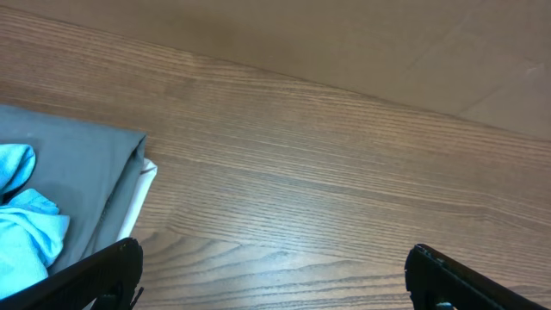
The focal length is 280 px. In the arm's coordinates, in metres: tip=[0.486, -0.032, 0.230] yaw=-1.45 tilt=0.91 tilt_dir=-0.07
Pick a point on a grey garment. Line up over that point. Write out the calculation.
Grey garment: at (84, 176)
Where the gripper would land: (224, 274)
Offset right in the picture ≈ -0.131 m
Offset up in the picture ≈ 0.073 m
Picture right, in the arm's axes = (cos(yaw), sin(yaw)) = (cos(-1.45), sin(-1.45)) = (0.121, -0.993)
Picture up, in the arm's axes = (-sin(yaw), cos(yaw)) = (0.993, 0.121)
Move = offset right × picture right + offset up × picture up = -0.131 × (0.121, -0.993) + 0.073 × (0.993, 0.121) = (0.057, 0.139) m
Target = tip + move = (0.486, -0.032) + (0.057, 0.139) = (0.543, 0.107) m
Length of the move = √(0.057² + 0.139²) = 0.150 m
Lined up before the move (within 0.02 m)? 0.150 ≥ 0.02, so no
